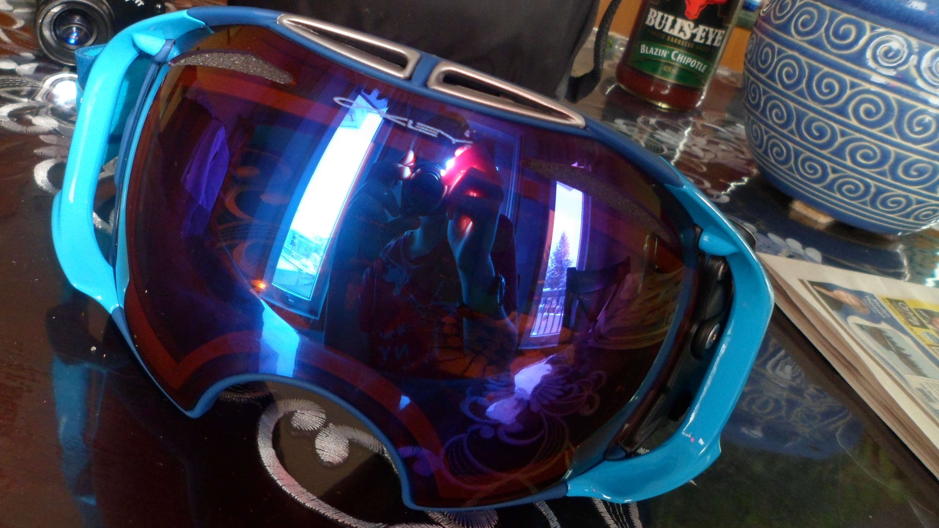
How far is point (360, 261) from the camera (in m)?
0.181
